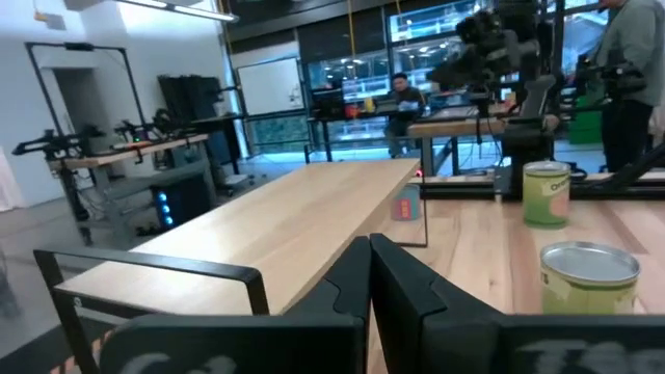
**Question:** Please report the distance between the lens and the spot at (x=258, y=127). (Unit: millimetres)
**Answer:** roughly 4842 millimetres

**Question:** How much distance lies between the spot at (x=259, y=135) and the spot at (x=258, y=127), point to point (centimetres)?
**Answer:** roughly 11.9 centimetres

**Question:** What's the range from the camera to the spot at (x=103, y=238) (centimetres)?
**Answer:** roughly 317.7 centimetres

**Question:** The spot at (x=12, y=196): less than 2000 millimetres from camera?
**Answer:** no

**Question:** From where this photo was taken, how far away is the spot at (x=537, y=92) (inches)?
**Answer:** roughly 24.4 inches

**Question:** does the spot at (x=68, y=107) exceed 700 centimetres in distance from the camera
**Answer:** no

